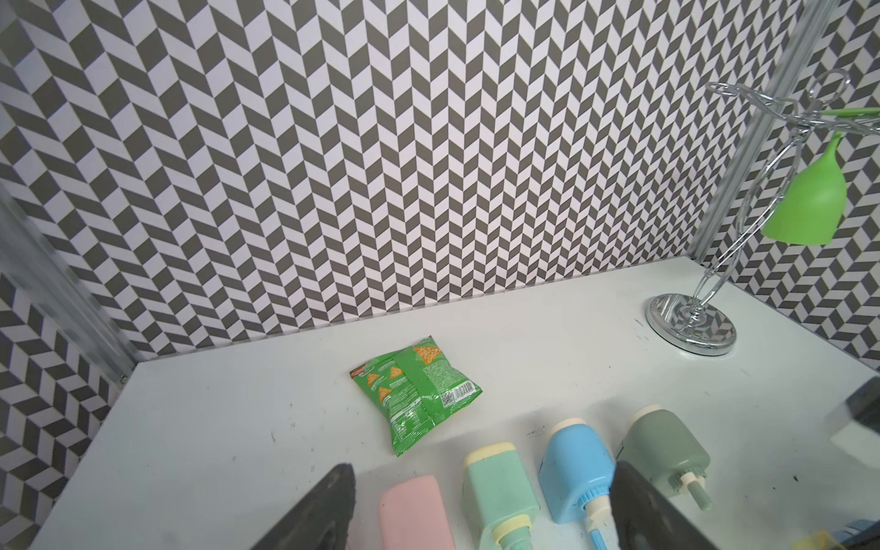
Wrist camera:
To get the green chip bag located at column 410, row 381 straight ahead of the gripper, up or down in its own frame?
Down.
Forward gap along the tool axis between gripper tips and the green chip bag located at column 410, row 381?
0.25 metres.
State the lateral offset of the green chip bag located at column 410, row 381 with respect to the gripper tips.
Left: 0.07 metres.
